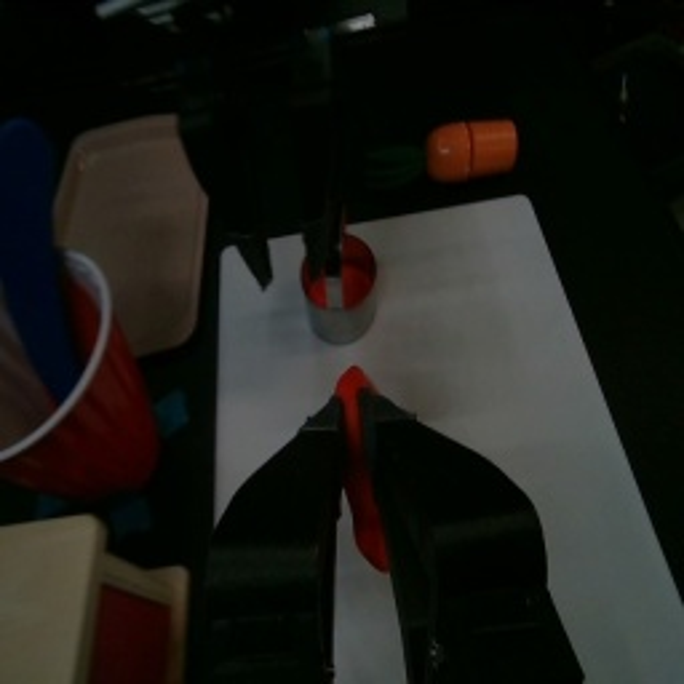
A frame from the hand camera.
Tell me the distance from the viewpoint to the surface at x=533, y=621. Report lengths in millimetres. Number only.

68

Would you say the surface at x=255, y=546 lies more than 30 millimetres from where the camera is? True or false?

true

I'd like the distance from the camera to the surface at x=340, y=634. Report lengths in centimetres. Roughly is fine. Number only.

22

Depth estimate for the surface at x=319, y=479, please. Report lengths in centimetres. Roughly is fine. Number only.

9

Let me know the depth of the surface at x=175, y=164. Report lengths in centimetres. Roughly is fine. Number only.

38

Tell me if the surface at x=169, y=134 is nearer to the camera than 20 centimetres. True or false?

false

